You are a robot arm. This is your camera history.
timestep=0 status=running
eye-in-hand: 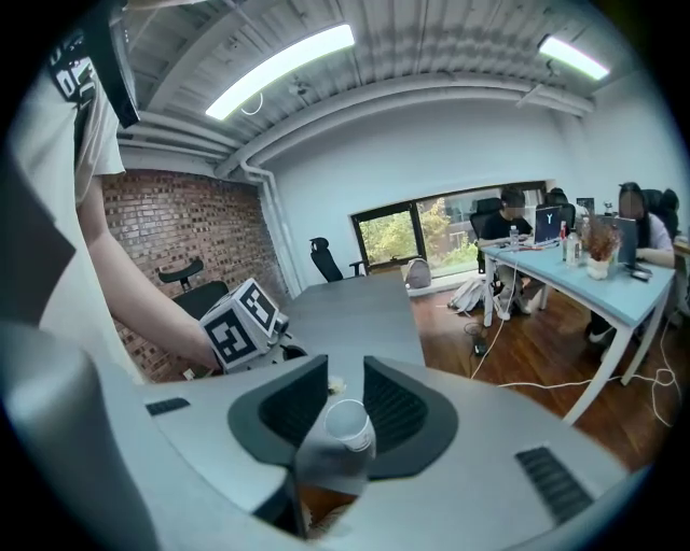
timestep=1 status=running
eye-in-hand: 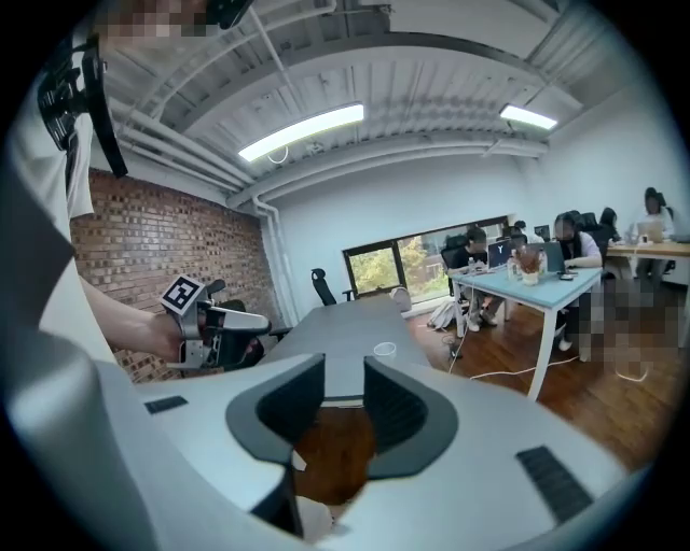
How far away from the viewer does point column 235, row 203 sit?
6.7 feet
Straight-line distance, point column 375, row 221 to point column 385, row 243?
1.5 feet
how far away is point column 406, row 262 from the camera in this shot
9.3 feet
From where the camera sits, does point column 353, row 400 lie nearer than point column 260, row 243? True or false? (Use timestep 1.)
True
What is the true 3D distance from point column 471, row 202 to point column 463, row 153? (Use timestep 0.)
2.4 feet
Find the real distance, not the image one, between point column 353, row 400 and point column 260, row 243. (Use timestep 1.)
9.7 feet
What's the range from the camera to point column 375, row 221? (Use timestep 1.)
8.7 feet
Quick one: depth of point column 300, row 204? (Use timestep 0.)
7.7 feet
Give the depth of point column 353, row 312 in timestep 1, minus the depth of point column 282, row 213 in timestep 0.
-3.1 feet
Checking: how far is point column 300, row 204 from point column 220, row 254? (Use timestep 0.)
4.4 feet
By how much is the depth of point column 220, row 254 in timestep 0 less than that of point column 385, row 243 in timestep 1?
3.7 feet
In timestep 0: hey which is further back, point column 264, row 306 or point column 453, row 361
Point column 453, row 361
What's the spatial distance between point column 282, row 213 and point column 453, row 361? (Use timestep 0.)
8.8 feet
